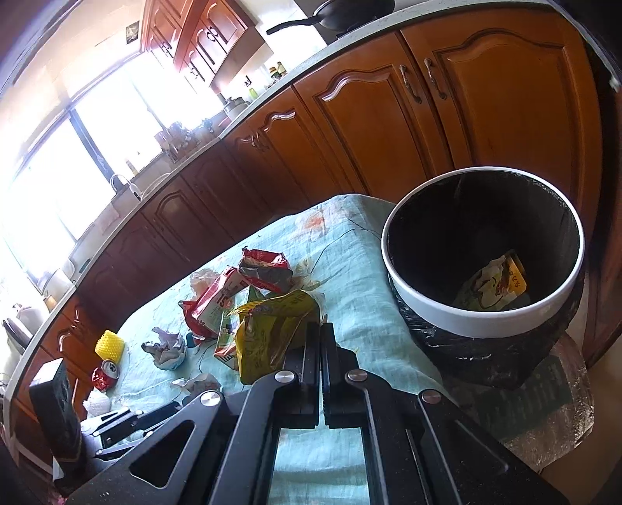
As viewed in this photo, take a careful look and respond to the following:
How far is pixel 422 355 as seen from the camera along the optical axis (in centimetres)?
15.8

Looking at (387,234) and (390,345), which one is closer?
(390,345)

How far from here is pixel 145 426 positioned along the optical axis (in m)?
0.15

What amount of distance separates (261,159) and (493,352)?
137.9 cm

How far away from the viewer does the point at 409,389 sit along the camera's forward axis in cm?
13.5

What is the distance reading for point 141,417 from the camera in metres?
0.15

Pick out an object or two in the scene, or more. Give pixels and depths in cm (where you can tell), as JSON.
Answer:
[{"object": "window", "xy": [70, 163]}, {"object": "white-rimmed bin", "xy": [482, 253], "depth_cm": 26.5}]

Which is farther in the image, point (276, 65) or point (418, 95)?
point (276, 65)

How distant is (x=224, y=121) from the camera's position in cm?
156.4

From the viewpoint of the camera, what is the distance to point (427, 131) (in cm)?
52.8

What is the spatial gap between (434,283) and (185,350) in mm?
350

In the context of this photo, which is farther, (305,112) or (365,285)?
(305,112)

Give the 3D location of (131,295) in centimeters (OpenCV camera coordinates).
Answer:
(-126.3, 19.7, 127.5)

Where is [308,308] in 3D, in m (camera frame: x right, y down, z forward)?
(-0.003, 0.021, 0.120)

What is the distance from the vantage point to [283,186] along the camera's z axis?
1327 mm

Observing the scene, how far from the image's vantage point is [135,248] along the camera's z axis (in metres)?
1.23

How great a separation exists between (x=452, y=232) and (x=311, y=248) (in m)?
0.19

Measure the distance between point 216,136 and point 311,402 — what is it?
206.6cm
